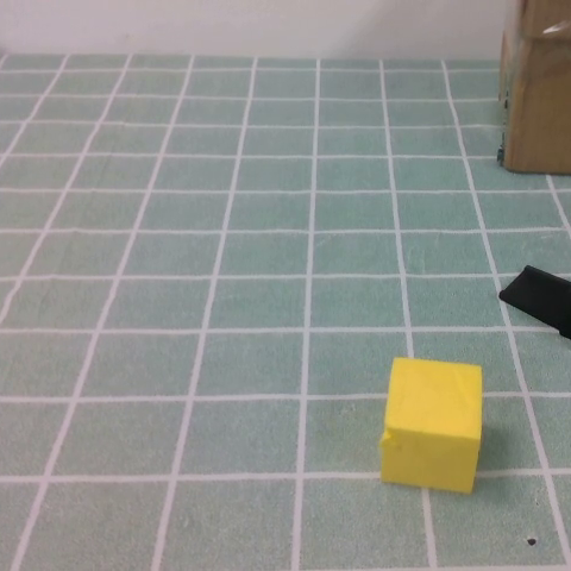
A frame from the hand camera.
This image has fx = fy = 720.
How wide is the yellow block located at <433, 424> from the gripper's point of view? Reply in plain English.
Looks like 3.5cm.
What is the depth value of the yellow block located at <433, 424>? Reply in plain English.
I'd estimate 25.5cm.
